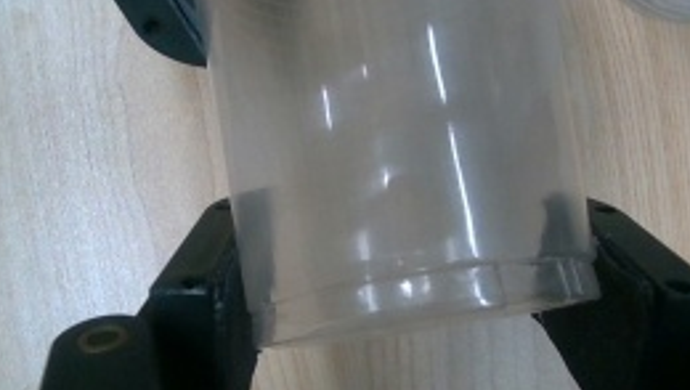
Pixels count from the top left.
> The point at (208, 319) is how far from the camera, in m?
About 0.071 m from the camera.
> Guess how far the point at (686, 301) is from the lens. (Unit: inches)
I'd say 2.7 in.
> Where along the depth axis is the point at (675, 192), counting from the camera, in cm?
About 19.2 cm.
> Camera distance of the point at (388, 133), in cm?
Close to 7.3 cm.
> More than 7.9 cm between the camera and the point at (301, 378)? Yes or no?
yes
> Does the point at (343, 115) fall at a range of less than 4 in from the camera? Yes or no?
yes
